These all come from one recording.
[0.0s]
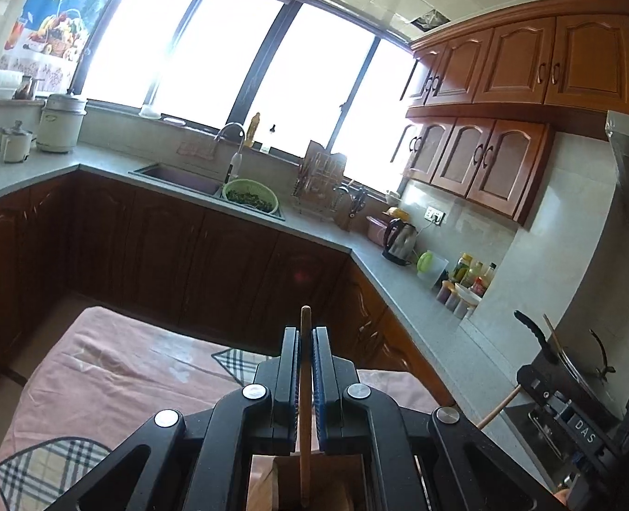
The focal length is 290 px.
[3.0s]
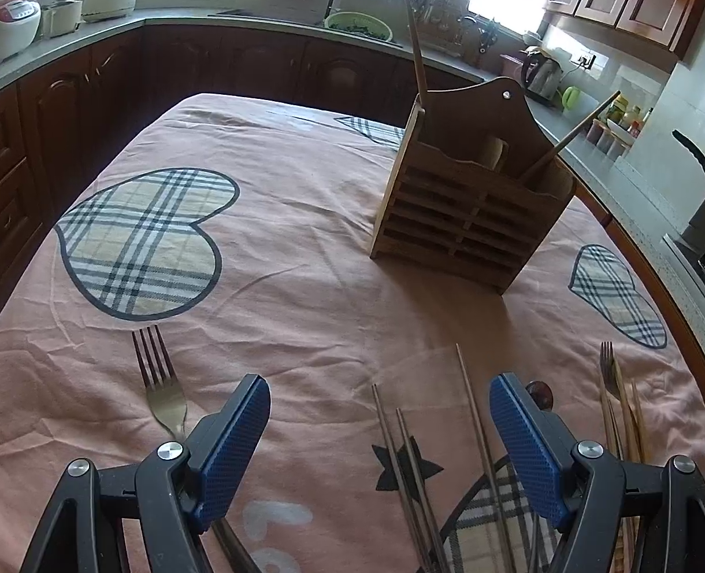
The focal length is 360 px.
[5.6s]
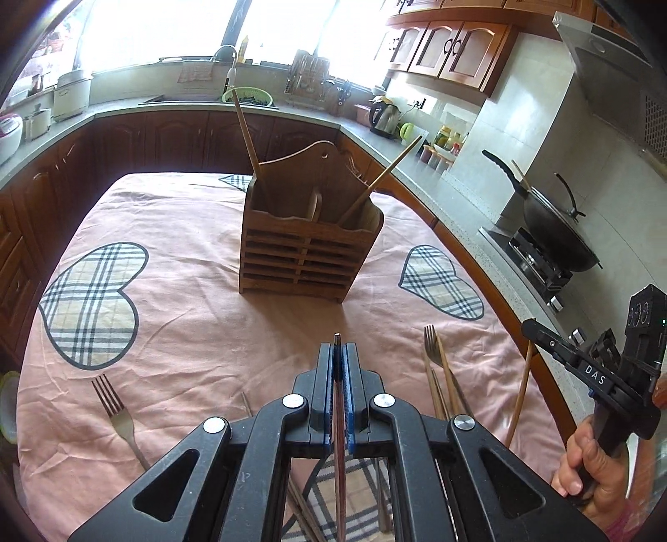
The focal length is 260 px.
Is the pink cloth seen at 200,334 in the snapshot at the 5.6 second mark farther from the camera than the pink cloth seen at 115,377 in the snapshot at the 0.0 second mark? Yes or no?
No.
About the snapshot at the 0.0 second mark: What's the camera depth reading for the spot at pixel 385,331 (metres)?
1.0
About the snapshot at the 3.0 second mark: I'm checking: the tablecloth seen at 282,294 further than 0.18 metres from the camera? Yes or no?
Yes.
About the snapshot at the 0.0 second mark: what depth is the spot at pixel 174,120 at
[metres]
1.5
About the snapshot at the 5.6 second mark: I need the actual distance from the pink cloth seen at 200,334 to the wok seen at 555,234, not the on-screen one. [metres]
0.8
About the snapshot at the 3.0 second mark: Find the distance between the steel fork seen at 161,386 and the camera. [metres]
0.2
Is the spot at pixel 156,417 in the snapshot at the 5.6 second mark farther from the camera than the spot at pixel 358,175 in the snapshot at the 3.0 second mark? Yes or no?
No.
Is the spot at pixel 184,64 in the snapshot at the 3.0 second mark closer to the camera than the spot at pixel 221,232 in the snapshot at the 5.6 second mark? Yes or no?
No.
